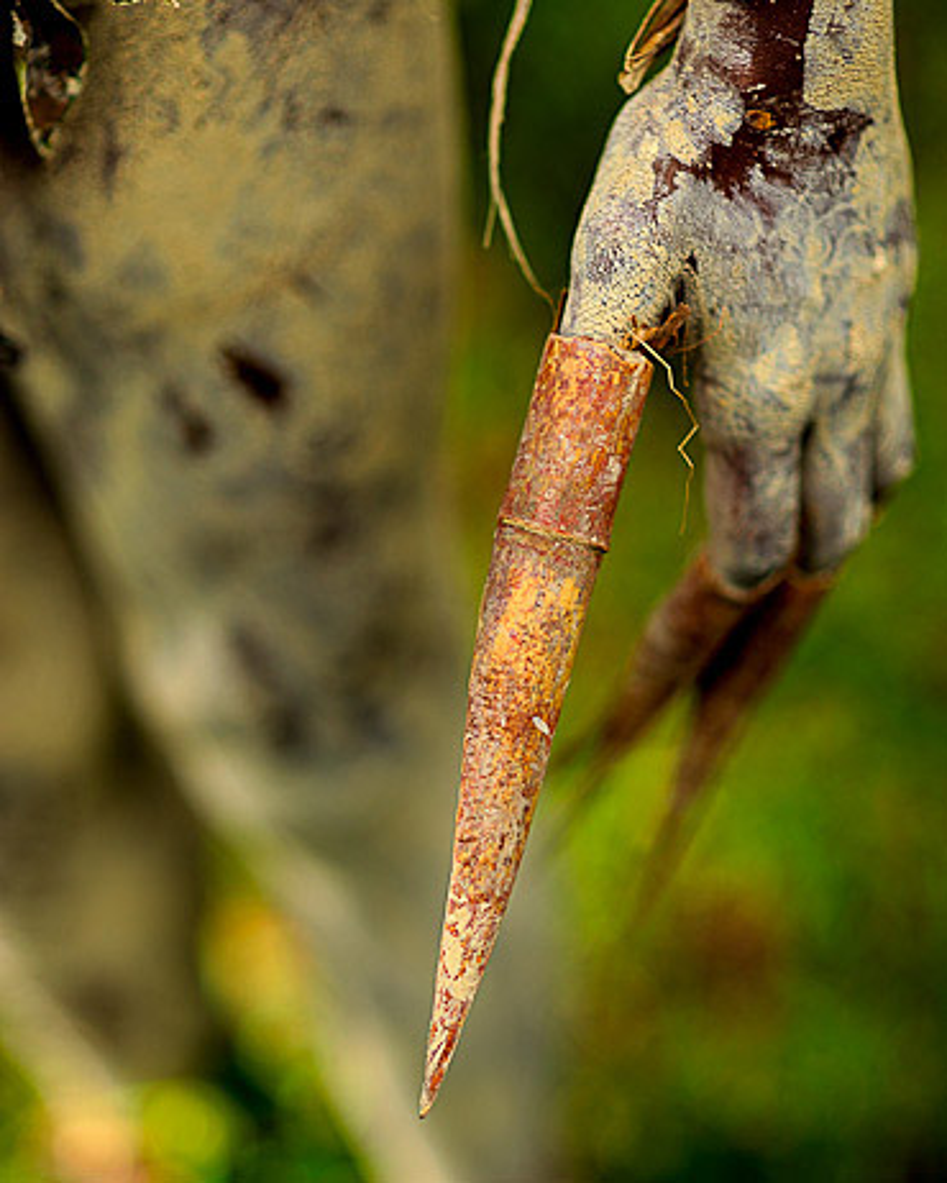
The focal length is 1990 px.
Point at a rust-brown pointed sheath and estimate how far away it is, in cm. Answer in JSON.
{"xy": [528, 649], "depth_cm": 50.5}
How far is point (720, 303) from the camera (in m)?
0.52
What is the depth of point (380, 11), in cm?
57.7
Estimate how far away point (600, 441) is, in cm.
50.3
